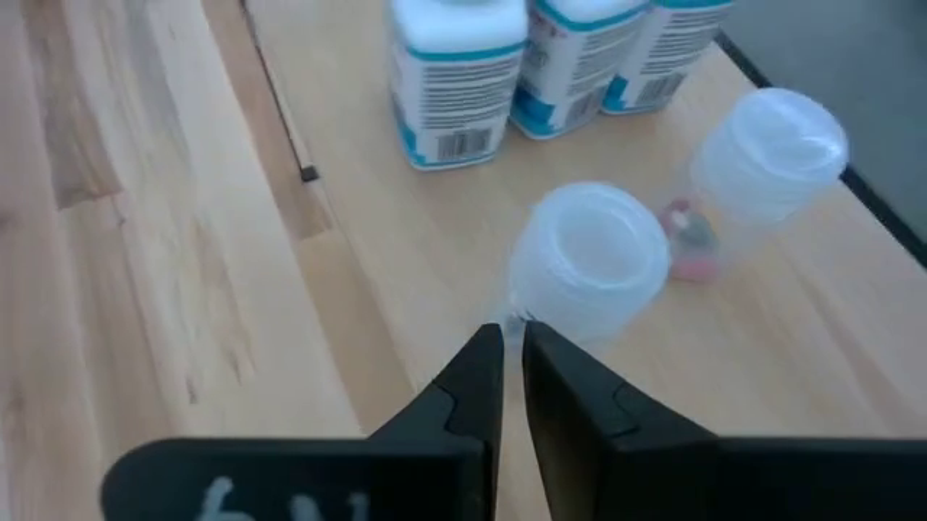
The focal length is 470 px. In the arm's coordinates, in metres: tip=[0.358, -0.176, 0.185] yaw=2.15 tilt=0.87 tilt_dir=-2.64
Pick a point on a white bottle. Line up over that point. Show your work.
White bottle: at (458, 36)
Going straight down, the gripper lands at: (457, 453)
Error right in the picture ≈ -0.015 m
Error up in the picture ≈ 0.078 m
Picture right, in the arm's axes = (cos(yaw), sin(yaw)) = (cos(2.15), sin(2.15)) = (-0.547, 0.837)
Picture up, in the arm's axes = (-sin(yaw), cos(yaw)) = (-0.837, -0.547)
Move = error right × picture right + error up × picture up = -0.015 × (-0.547, 0.837) + 0.078 × (-0.837, -0.547) = (-0.057, -0.055) m
New position = tip + move = (0.358, -0.176) + (-0.057, -0.055) = (0.301, -0.231) m
Length of the move = √((-0.057)² + (-0.055)²) = 0.079 m
Already lined up (within 0.02 m)? 0.079 ≥ 0.02, so no
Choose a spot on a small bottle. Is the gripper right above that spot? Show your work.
Small bottle: at (768, 161)
Going straight down, the gripper lands at: (457, 453)
Error right in the picture ≈ 0.065 m
Error up in the picture ≈ 0.044 m
Picture right, in the arm's axes = (cos(yaw), sin(yaw)) = (cos(2.15), sin(2.15)) = (-0.547, 0.837)
Picture up, in the arm's axes = (-sin(yaw), cos(yaw)) = (-0.837, -0.547)
Move = error right × picture right + error up × picture up = 0.065 × (-0.547, 0.837) + 0.044 × (-0.837, -0.547) = (-0.072, 0.030) m
New position = tip + move = (0.358, -0.176) + (-0.072, 0.030) = (0.286, -0.146) m
Length of the move = √((-0.072)² + 0.030²) = 0.078 m
Lined up (within 0.02 m)? 0.078 ≥ 0.02, so no
